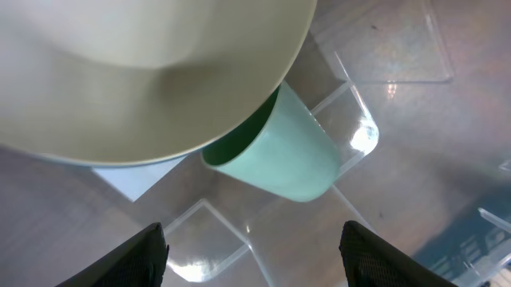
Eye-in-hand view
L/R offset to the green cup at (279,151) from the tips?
1.4 centimeters to the right, more or less.
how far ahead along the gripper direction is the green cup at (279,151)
6.5 centimeters.
